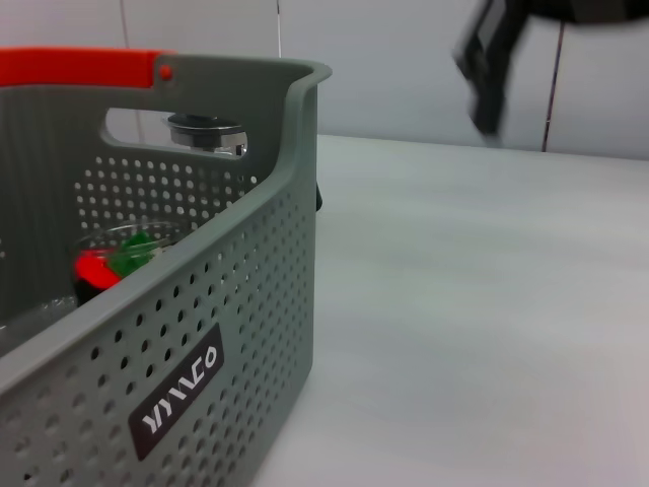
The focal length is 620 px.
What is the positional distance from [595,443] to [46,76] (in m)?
0.405

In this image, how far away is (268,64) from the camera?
0.349m

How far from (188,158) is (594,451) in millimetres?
297

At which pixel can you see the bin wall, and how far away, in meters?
(244, 305), 0.272 meters

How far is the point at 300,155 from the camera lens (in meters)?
0.306

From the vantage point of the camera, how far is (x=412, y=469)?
1.068 feet

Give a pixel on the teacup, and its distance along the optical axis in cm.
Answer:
(123, 264), 36.1 cm

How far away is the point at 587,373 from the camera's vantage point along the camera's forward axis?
15.43 inches

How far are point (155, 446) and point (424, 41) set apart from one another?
70.7 centimetres

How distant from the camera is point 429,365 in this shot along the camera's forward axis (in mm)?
402

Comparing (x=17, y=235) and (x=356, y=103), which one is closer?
(x=17, y=235)

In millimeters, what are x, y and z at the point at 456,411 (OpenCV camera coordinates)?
(81, 96, 364)

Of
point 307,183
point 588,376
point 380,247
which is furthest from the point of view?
point 380,247

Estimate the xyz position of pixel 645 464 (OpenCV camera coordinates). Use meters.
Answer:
(0.171, 0.113, 0.325)

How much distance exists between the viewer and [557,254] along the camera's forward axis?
21.25 inches

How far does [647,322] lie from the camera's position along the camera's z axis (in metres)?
0.442

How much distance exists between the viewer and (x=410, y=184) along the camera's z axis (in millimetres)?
704

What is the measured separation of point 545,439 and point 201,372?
8.07 inches

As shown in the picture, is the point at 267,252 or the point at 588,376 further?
the point at 588,376
